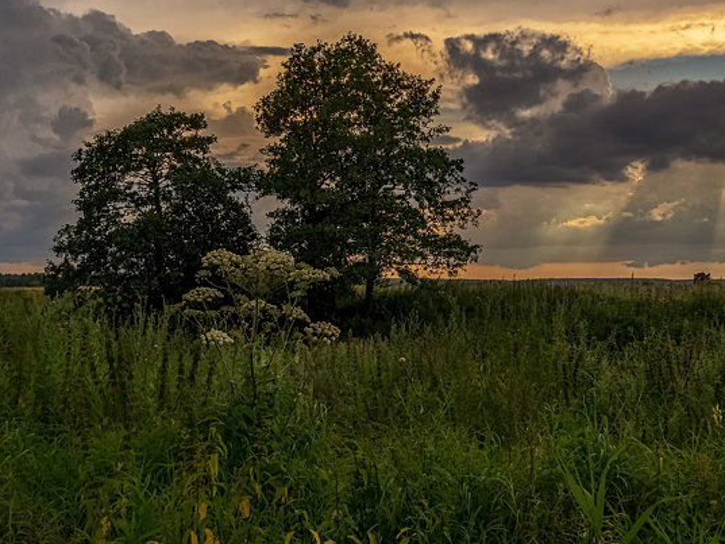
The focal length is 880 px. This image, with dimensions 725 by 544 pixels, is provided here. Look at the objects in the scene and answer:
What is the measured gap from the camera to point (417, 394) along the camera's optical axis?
7.85 metres

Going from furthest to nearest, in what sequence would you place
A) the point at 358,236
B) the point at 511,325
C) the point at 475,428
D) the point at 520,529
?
the point at 358,236
the point at 511,325
the point at 475,428
the point at 520,529

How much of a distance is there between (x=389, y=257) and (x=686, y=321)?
30.9 feet

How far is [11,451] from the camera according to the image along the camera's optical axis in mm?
6970

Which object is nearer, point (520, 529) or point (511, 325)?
point (520, 529)

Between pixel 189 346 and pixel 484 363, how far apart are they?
310 centimetres

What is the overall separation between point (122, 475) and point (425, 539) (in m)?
2.33

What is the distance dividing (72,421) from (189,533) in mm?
3162

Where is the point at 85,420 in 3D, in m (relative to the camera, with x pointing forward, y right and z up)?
(7.48, -2.16, -1.18)

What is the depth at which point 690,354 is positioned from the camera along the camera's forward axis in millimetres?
11274

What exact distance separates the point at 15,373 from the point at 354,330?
18.5 meters

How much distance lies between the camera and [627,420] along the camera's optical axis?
7261mm

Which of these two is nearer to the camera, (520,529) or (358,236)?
(520,529)

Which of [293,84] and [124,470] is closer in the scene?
[124,470]

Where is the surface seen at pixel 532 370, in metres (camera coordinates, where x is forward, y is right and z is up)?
(9.74, 1.91, -1.11)

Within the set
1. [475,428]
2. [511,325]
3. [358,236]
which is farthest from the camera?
[358,236]

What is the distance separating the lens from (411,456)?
226 inches

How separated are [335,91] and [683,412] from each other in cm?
2318

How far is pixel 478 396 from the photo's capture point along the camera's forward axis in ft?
26.9

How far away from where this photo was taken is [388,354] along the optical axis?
9612mm

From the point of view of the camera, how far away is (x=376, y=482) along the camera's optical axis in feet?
17.1

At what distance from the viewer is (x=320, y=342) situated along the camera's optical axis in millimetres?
10519

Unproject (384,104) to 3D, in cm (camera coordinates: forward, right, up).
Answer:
(2903, 76, 547)
